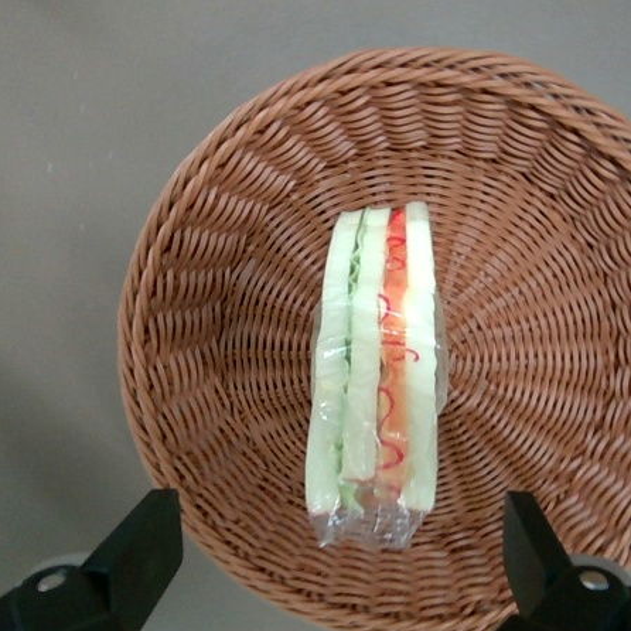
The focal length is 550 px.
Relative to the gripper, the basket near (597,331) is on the right.
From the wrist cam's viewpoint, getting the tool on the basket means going up.
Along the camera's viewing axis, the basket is 29.5 cm out.
